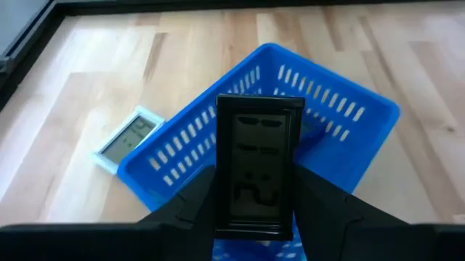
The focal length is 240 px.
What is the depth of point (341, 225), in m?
0.061
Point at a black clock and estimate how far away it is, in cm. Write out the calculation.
Position in the image: (259, 176)
Opposite edges: (254, 239), (260, 95)
Size in pixels = √((260 − 254)² + (239 − 95)²) = 144 px
Actual size ≈ 5.6 cm
Distance = focal length × actual size / size in pixels = 240 × 5.6 / 144 = 9.3 cm
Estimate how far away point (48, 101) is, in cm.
24.7
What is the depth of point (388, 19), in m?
0.300
